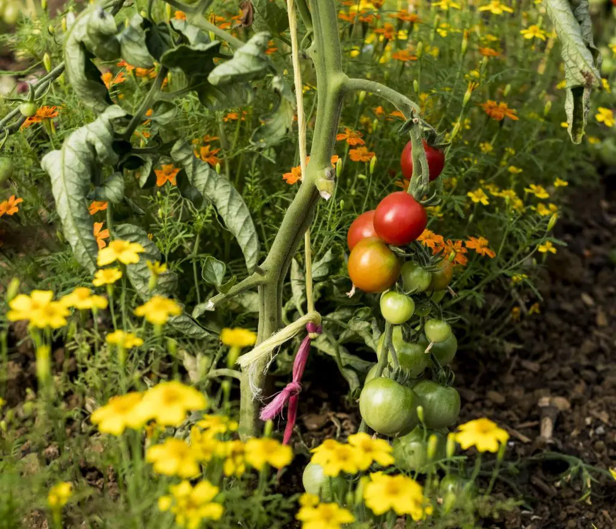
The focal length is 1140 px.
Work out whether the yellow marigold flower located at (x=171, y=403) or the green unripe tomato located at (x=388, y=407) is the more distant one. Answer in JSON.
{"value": "green unripe tomato"}

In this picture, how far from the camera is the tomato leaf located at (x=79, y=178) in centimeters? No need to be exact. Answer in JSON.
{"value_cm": 81}

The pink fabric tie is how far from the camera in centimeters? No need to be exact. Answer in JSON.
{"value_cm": 95}

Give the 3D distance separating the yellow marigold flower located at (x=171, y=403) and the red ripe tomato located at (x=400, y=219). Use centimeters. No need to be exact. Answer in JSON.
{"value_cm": 23}

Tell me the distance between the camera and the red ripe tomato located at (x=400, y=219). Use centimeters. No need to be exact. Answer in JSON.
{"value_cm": 84}

